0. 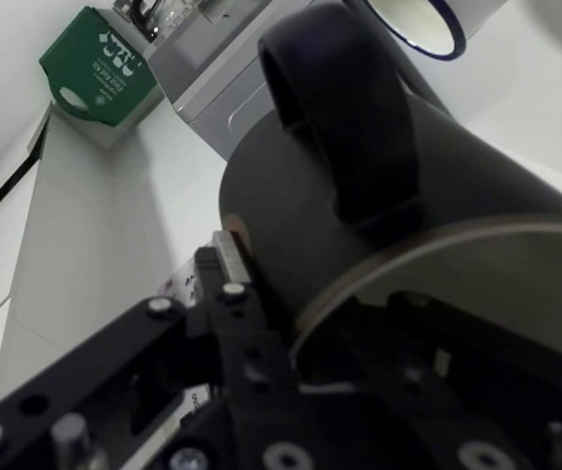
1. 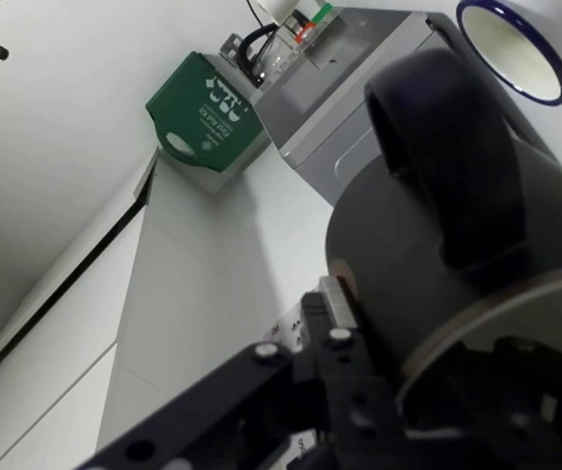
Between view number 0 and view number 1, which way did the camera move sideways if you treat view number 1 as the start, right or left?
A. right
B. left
A
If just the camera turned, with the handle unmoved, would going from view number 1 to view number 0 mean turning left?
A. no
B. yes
A
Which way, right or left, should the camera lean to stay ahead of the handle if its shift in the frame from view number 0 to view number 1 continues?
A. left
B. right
B
